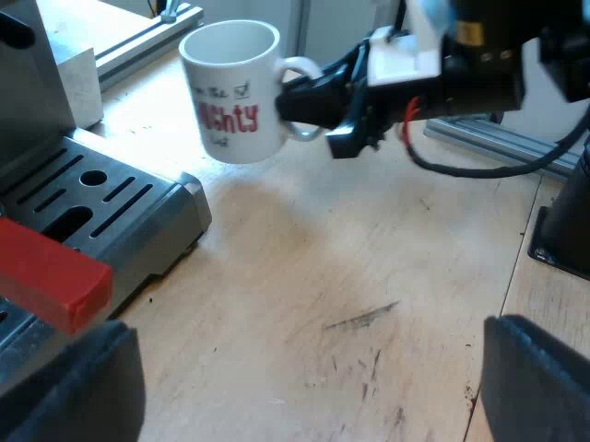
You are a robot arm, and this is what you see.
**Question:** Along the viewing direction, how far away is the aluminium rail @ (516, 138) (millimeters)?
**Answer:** Around 606 mm

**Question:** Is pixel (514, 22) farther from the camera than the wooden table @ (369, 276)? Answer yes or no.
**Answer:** No

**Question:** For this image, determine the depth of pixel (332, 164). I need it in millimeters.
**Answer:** Around 568 mm

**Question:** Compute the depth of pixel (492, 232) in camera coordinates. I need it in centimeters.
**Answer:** Around 52.1 cm

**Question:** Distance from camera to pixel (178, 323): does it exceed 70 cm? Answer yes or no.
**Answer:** No

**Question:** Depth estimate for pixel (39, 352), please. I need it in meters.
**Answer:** Around 0.325 m

